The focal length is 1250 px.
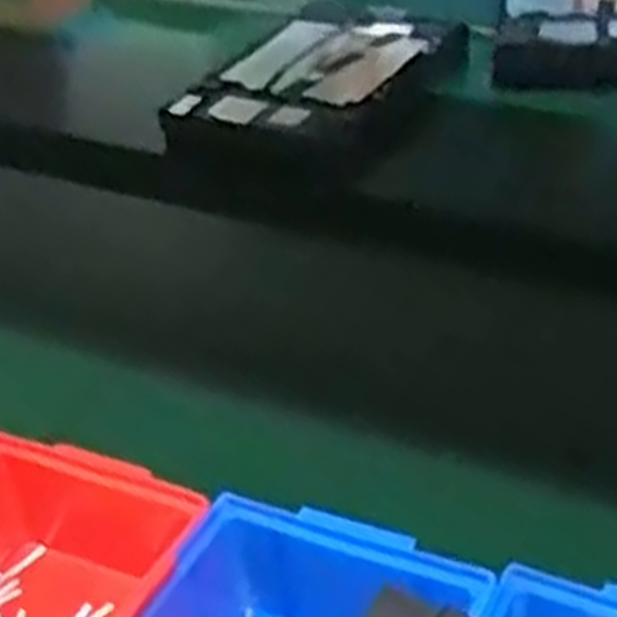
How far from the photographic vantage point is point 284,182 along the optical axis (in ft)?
3.068

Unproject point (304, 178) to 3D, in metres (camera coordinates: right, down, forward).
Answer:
(-0.004, -0.096, 0.931)

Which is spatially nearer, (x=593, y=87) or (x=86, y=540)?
(x=86, y=540)

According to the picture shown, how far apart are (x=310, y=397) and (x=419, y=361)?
0.086 metres

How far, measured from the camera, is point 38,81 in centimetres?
193.3

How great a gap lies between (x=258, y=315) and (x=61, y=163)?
197 mm

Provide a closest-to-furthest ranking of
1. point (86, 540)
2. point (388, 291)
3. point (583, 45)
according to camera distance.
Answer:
point (86, 540) → point (388, 291) → point (583, 45)

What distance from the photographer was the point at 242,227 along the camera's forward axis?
947mm

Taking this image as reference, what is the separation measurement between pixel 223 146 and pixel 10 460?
451 millimetres

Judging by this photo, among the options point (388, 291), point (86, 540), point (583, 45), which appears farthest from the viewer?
point (583, 45)

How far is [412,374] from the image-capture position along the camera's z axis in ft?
2.859

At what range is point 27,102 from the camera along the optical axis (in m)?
1.941

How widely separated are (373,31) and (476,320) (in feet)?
0.982

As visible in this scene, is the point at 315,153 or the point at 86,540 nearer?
the point at 86,540

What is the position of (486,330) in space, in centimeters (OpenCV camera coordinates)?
(12.1, 1.5, 85.8)

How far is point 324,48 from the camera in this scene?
3.385 ft

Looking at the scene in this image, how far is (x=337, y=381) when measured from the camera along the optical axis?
89.9cm

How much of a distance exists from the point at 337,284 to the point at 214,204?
0.390ft

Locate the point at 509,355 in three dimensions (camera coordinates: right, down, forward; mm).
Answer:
(134, 32, 845)

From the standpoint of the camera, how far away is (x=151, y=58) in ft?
6.461

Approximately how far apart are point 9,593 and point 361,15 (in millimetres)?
667

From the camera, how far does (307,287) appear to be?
927 millimetres

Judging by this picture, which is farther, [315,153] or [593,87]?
[593,87]
